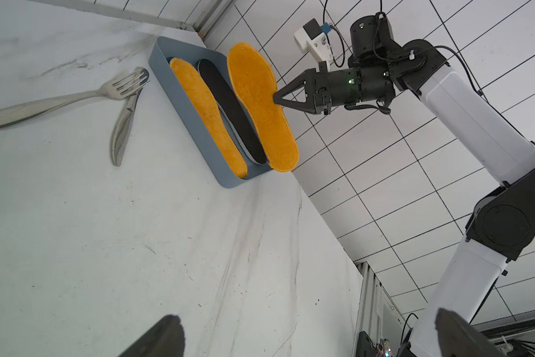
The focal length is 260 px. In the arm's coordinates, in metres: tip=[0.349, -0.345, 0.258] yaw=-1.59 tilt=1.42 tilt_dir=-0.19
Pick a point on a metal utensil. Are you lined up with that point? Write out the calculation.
Metal utensil: at (121, 132)
Where the gripper would land if lowered straight down: below the picture
Error right in the picture ~ -0.100 m
Error up in the picture ~ 0.256 m
Picture right, in the arm's axes = (cos(yaw), sin(yaw)) = (cos(-1.59), sin(-1.59)) = (-0.019, -1.000)
Picture up, in the arm's axes = (-sin(yaw), cos(yaw)) = (1.000, -0.019)
Move = error right * picture right + error up * picture up = -0.100 * (-0.019, -1.000) + 0.256 * (1.000, -0.019) = (0.258, 0.095) m
New position = tip + move = (0.349, -0.345) + (0.258, 0.095) = (0.607, -0.250) m
Length of the move = sqrt(0.258**2 + 0.095**2) = 0.275 m
Lined up (within 0.02 m)? 0.275 >= 0.02, so no
